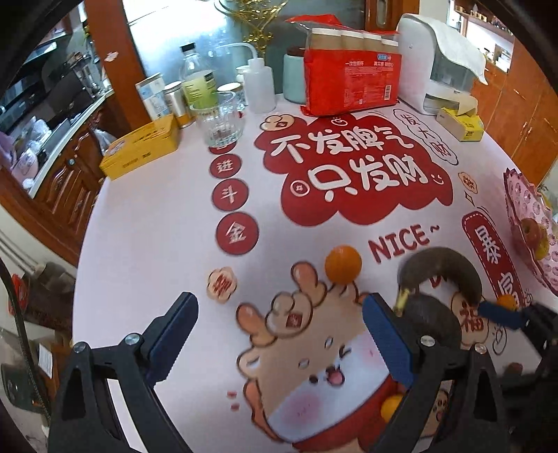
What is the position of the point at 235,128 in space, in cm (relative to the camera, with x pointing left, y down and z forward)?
(7.8, -20.4, 36.2)

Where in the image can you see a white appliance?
(439, 59)

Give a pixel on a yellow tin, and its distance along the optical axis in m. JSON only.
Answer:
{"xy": [140, 146], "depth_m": 0.338}

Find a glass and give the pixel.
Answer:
(220, 122)

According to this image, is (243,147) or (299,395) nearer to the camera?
(299,395)

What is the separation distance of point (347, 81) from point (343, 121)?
3.58 inches

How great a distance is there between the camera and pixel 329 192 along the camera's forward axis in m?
0.286

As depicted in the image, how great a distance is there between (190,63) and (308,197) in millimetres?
370

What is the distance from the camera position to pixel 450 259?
0.190 m

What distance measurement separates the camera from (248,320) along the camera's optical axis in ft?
0.682

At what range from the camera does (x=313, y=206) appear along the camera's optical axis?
0.276 meters

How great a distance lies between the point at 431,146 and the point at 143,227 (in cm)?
56.5

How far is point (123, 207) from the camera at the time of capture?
31.2 cm

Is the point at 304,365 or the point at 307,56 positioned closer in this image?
the point at 304,365

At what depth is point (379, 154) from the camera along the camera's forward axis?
32.6 centimetres

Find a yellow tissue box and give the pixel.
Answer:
(460, 122)

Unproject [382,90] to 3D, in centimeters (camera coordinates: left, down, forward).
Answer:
(-24.9, -34.5, 37.6)

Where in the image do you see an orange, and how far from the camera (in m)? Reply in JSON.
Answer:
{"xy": [344, 264], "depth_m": 0.198}

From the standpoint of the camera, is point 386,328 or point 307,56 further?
point 307,56

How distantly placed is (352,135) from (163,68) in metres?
0.474

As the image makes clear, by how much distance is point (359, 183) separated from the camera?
0.958 feet

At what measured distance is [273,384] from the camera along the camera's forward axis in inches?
6.78
